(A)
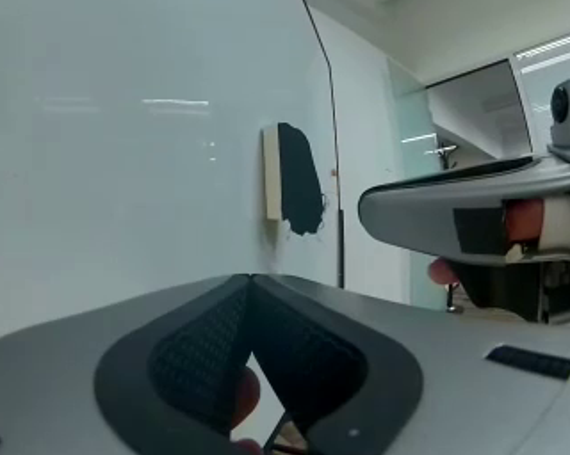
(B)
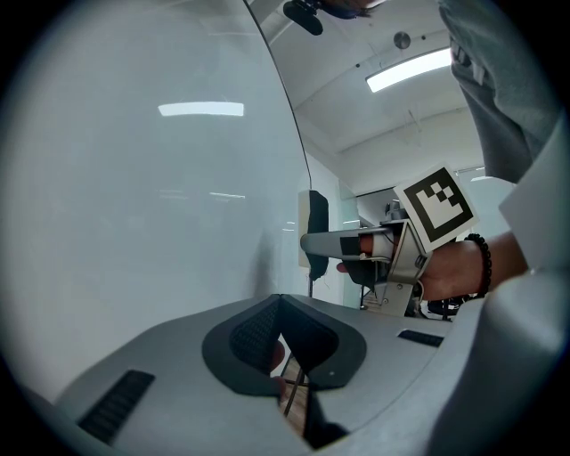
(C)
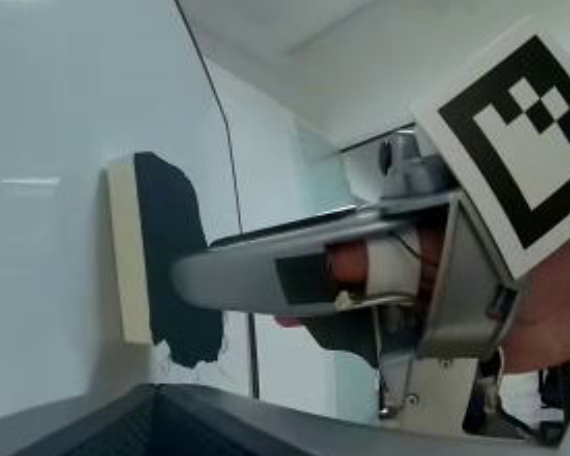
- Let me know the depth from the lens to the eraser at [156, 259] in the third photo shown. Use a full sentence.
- The photo places the eraser at [156, 259] in the third photo shown at a depth of 162 mm.
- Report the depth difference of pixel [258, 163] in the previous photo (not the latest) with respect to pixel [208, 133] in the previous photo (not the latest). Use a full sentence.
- Along the depth axis, pixel [258, 163] in the previous photo (not the latest) lies beyond pixel [208, 133] in the previous photo (not the latest) by 93 mm.
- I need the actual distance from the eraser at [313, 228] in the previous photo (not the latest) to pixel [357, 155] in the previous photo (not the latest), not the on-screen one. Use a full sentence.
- From the eraser at [313, 228] in the previous photo (not the latest) to pixel [357, 155] in the previous photo (not the latest) it is 3090 mm.
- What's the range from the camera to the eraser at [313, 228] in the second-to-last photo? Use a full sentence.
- Along the camera's viewing axis, the eraser at [313, 228] in the second-to-last photo is 184 mm out.
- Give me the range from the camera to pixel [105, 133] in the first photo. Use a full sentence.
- Pixel [105, 133] in the first photo sits 112 mm from the camera.
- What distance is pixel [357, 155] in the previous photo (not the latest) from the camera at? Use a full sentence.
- Pixel [357, 155] in the previous photo (not the latest) appears at a camera distance of 2428 mm.
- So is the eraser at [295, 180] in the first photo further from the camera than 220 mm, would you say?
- yes
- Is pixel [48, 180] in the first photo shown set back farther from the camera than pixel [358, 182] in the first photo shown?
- no
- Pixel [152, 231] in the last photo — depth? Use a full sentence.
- Pixel [152, 231] in the last photo lies at roughly 163 mm from the camera.
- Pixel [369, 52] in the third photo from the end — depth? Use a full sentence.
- The camera is separated from pixel [369, 52] in the third photo from the end by 1778 mm.
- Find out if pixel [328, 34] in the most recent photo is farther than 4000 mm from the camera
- no
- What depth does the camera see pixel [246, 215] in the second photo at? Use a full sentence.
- From the lens, pixel [246, 215] in the second photo is about 160 mm away.
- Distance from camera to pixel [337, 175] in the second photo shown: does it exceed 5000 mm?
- no
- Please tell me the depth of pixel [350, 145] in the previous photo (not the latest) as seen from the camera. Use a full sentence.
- The camera is separated from pixel [350, 145] in the previous photo (not the latest) by 2398 mm.
